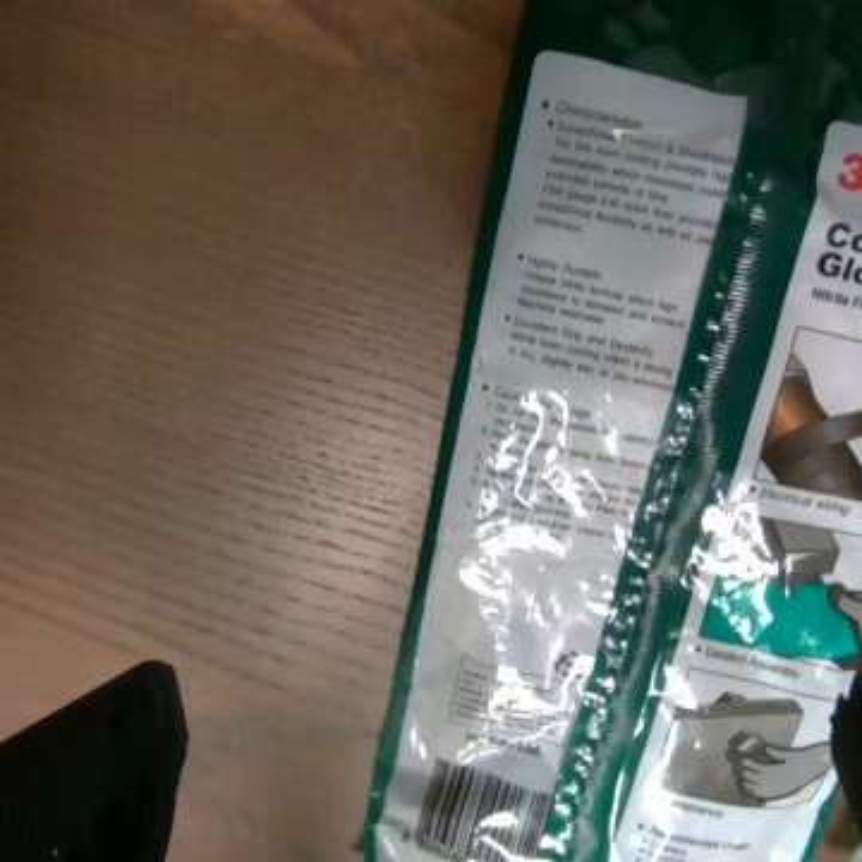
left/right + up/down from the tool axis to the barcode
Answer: 0.5cm to the left, 13.0cm down
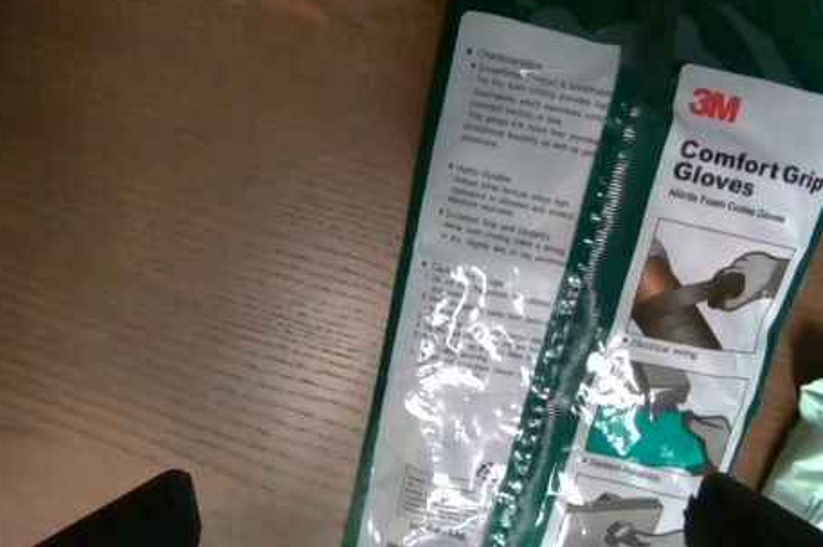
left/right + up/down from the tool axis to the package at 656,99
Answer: 6.7cm to the right, 4.8cm up
